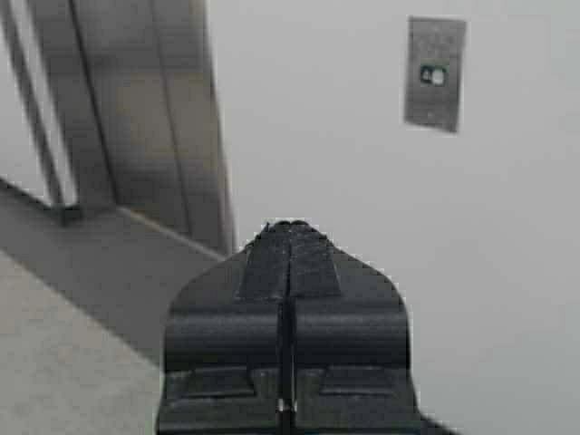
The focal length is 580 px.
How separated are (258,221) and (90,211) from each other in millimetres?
1210

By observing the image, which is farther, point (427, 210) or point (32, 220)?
point (32, 220)

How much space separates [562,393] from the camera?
1.094m

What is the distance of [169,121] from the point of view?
1984mm

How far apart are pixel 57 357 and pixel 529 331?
1339 mm

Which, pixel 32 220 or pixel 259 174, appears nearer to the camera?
pixel 259 174

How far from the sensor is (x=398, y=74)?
41.16 inches

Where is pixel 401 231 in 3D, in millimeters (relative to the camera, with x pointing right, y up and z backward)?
(168, -61, -1193)

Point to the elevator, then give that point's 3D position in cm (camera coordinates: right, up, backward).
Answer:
(146, 109), at (-60.1, 32.4, -204.8)

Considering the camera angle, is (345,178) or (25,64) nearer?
(345,178)

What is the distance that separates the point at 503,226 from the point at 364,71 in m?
0.378

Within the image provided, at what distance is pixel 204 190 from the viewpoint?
202.1 cm

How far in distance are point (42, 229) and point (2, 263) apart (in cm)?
23.4

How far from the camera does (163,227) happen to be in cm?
232.0

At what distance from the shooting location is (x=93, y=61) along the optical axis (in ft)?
7.031

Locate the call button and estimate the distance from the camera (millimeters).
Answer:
(434, 75), 997 millimeters

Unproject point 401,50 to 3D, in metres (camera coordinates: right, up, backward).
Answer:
(0.146, 0.264, -1.021)

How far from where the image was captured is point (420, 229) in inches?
45.48

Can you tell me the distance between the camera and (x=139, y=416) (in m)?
1.508
